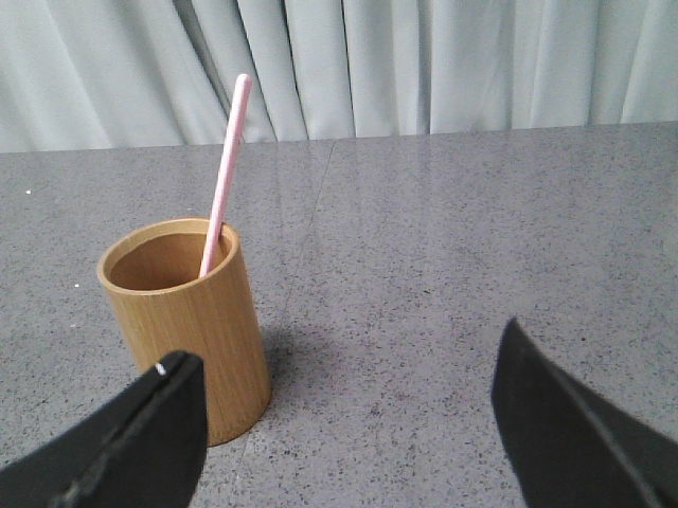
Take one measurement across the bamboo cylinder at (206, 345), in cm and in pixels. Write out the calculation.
Actual size ~ 14.9 cm
Edges: (154, 224), (243, 431)
Size in the image = sqrt((243 - 154)**2 + (431 - 224)**2) = 225 px
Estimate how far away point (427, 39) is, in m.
0.702
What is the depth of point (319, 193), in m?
0.635
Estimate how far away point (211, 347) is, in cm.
30.5
